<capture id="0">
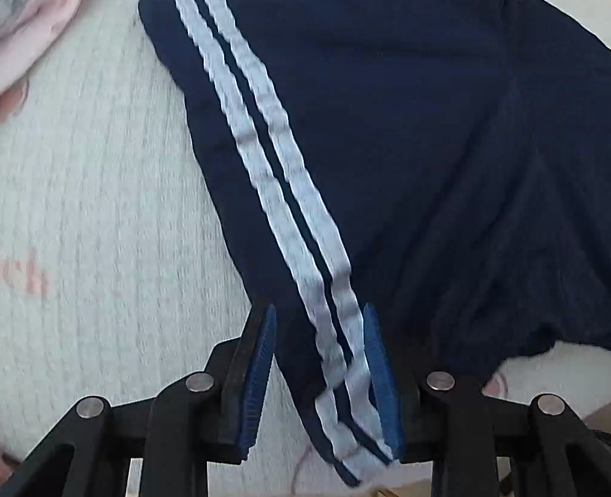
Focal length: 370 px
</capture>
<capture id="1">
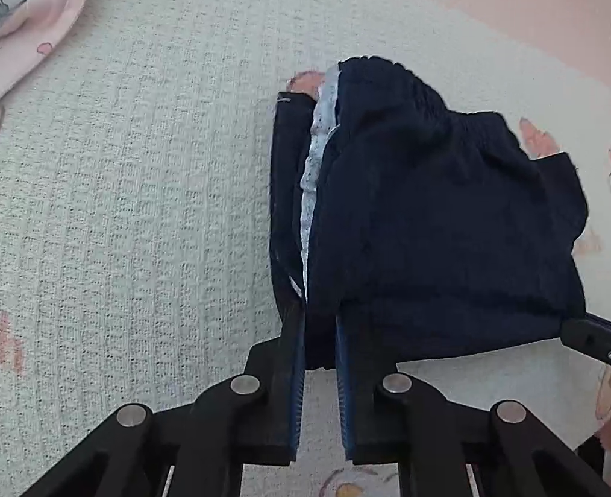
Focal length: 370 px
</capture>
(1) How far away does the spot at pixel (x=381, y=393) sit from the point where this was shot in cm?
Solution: 7.8 cm
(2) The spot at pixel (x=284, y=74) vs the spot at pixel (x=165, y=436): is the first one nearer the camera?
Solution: Nope
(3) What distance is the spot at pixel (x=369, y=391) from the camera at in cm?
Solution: 8.1 cm
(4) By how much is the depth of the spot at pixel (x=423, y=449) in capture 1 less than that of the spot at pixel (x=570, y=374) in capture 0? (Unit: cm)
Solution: 17.2 cm
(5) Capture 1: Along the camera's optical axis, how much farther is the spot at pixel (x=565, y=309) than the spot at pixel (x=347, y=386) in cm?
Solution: 11.2 cm
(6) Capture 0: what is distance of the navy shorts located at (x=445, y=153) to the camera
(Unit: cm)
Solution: 22.9 cm
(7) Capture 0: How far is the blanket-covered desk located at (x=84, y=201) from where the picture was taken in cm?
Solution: 19.7 cm
